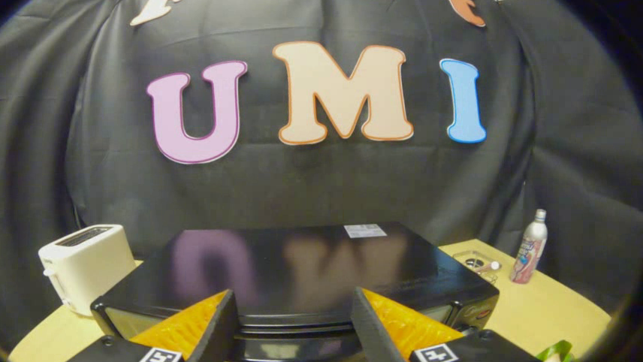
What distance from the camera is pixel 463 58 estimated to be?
0.617 m

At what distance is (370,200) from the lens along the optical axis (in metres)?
0.641

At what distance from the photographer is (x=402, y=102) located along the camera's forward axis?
0.612 meters

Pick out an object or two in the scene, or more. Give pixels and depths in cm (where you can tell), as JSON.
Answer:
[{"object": "light wooden table", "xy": [538, 311]}, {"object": "small clear dish", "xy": [478, 263]}, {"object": "white pop-up toaster", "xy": [86, 263]}, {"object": "black toaster oven", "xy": [301, 263], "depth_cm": 21.5}, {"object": "dark door handle", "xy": [294, 351], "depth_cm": 11.7}, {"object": "upright silver bottle", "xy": [530, 245]}]

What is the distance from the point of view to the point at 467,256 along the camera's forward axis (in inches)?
22.97

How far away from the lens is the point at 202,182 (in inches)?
23.12

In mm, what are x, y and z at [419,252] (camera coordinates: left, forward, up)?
(-102, 228, -81)

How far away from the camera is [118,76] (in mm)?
507

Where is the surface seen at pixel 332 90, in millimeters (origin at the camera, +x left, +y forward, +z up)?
(-31, 584, 263)

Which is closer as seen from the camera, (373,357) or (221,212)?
(373,357)

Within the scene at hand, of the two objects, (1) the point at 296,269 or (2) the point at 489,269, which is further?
(2) the point at 489,269

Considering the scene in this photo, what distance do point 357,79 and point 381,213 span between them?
411mm

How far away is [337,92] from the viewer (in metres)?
0.586

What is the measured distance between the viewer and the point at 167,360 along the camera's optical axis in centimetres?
5.0

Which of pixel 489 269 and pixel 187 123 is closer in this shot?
pixel 489 269

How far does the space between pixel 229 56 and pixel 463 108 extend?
2.268ft

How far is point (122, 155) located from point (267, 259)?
0.644 m

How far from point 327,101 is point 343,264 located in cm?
49.0
